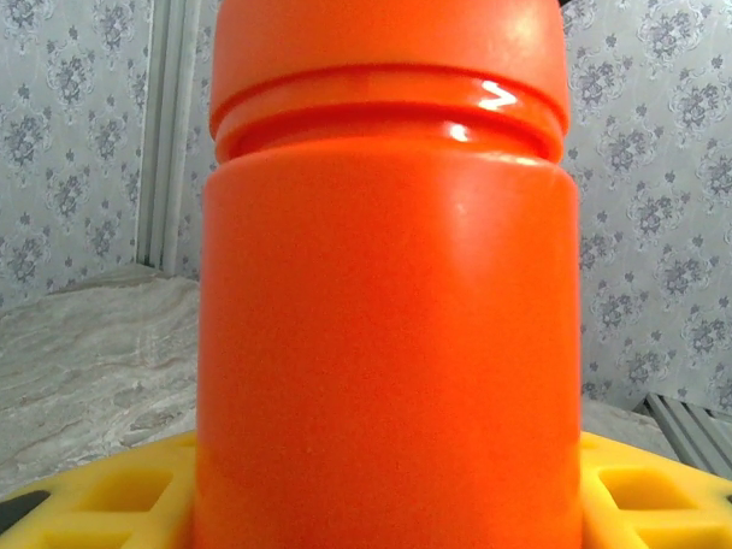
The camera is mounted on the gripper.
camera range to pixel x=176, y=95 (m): 0.64
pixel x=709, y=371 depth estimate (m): 0.60
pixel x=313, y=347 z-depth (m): 0.05
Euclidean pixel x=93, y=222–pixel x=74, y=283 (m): 0.08
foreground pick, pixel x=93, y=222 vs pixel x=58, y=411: pixel x=58, y=411
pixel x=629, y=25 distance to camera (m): 0.52
